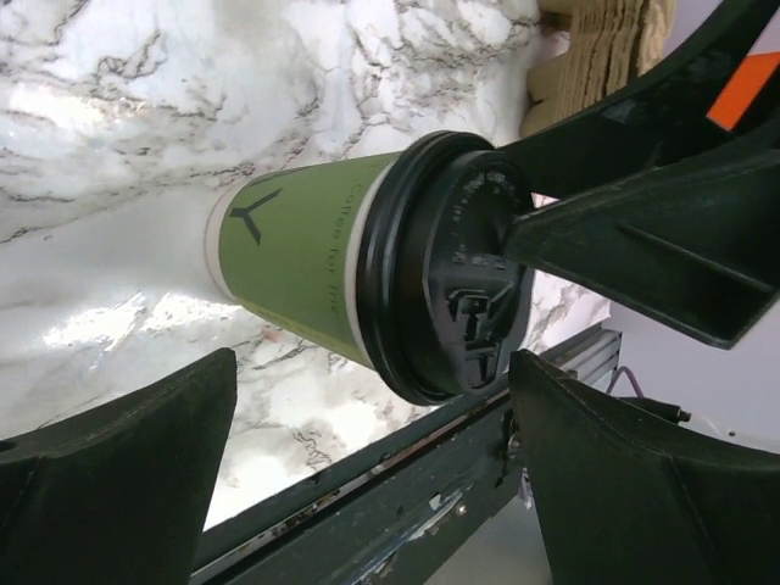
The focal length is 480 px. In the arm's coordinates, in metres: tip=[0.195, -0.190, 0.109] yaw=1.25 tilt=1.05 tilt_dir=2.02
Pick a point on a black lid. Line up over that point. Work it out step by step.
Black lid: pixel (443, 297)
Spot straight below the gripper: (372, 358)
Offset right in the picture ≈ 0.001 m
Offset up in the picture ≈ 0.023 m
Picture right, in the arm's axes = (cos(yaw), sin(yaw)) = (cos(1.25), sin(1.25)) = (0.315, 0.949)
Picture up, in the arm's axes = (-sin(yaw), cos(yaw)) = (-0.949, 0.315)
Move = offset right × picture right + offset up × picture up = 0.001 × (0.315, 0.949) + 0.023 × (-0.949, 0.315) = (-0.022, 0.008) m
Target = tip + move = (0.195, -0.190) + (-0.022, 0.008) = (0.173, -0.182) m
Distance to move = √((-0.022)² + 0.008²) = 0.023 m
Lined up before moving (within 0.02 m)? 0.023 ≥ 0.02, so no
